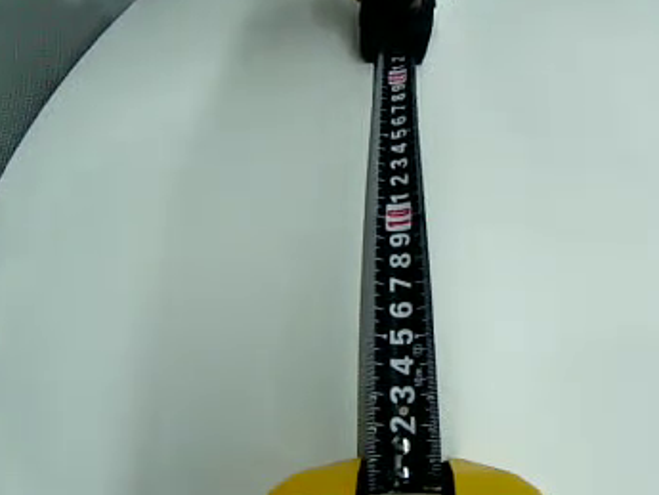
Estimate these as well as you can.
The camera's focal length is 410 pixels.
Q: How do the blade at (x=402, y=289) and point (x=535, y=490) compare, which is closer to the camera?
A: point (x=535, y=490)
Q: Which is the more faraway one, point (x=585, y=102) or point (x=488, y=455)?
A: point (x=585, y=102)
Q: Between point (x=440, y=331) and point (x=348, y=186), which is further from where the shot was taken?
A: point (x=348, y=186)
